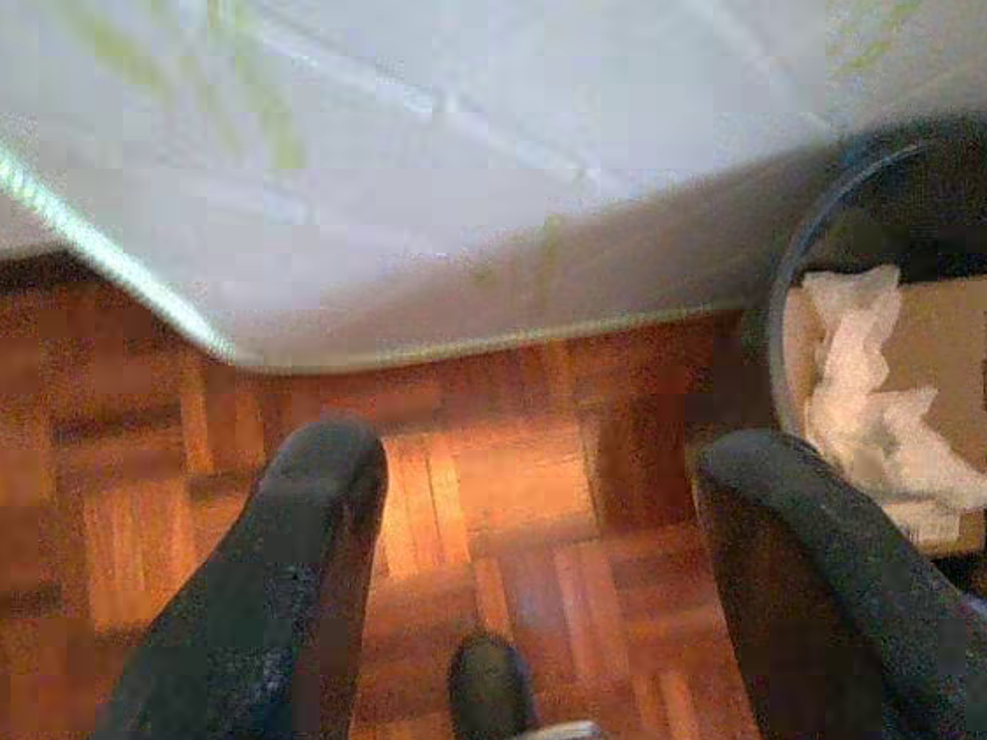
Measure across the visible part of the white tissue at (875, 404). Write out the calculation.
Real size: about 18.0 cm
Edge pixels: (814, 274), (920, 498)
Apparent size = sqrt((920 - 814)^2 + (498 - 274)^2) = 248 px
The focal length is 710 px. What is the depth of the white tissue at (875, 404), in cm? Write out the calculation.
Depth = focal length * real size / apparent size = 710 * 18.0 / 248 = 51.5 cm
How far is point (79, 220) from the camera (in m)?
0.36
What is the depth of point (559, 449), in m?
0.68
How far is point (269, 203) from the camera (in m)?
0.37
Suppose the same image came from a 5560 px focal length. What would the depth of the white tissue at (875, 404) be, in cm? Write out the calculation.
Depth = focal length * real size / apparent size = 5560 * 18.0 / 248 = 403.5 cm
